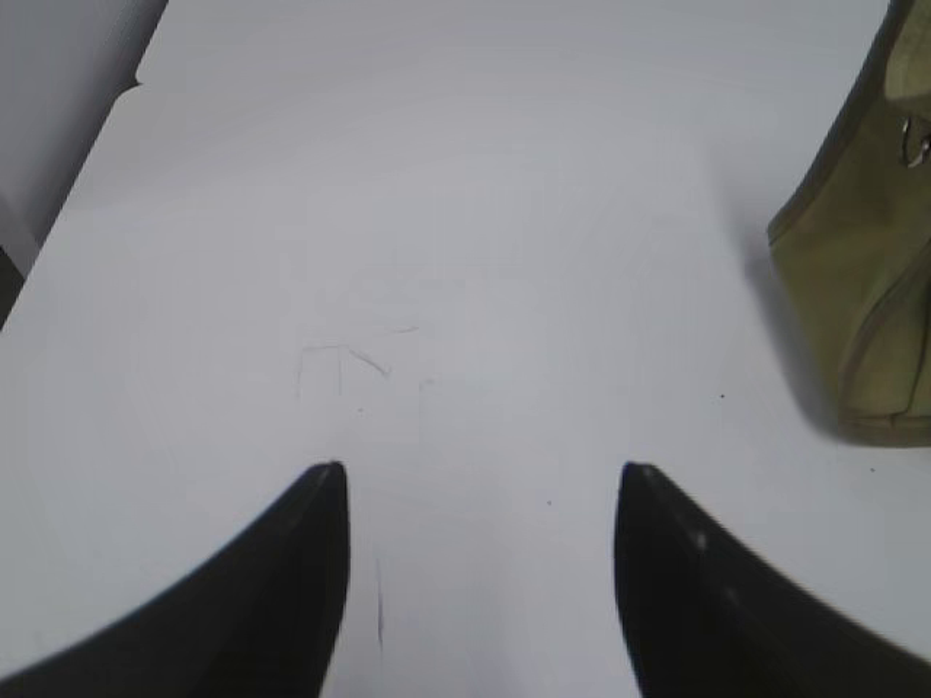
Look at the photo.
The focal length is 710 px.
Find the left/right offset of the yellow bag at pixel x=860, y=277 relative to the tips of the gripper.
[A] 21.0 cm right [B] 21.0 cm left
A

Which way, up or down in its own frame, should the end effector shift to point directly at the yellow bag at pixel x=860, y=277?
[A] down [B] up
A

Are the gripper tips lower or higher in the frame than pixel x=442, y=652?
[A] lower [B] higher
B

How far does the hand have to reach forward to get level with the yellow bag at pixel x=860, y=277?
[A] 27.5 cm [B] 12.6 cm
A

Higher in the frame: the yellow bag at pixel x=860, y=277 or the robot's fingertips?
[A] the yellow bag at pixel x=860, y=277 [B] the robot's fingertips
A

